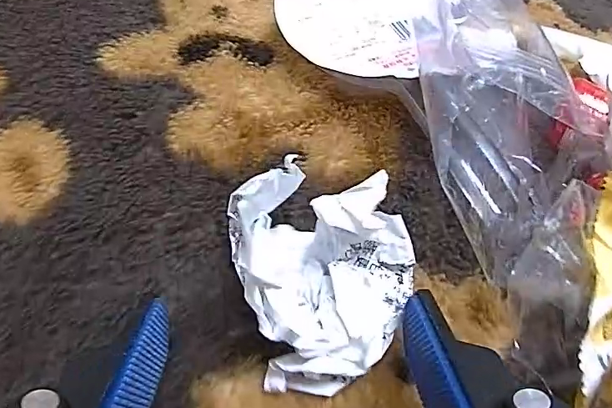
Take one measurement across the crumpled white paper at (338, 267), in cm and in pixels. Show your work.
Physical size ≈ 4.4 cm
Edge pixels: (243, 291), (413, 249)
Size in pixels = √((413 - 243)² + (291 - 249)²) = 175 px
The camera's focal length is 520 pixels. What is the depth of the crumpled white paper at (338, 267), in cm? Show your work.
Depth = focal length · physical size / size in pixels = 520 · 4.4 / 175 = 13.1 cm
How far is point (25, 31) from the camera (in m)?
0.19
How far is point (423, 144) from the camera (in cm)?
17.2
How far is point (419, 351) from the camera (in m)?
0.10
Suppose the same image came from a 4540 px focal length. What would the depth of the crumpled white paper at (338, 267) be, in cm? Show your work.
Depth = focal length · physical size / size in pixels = 4540 · 4.4 / 175 = 114.1 cm
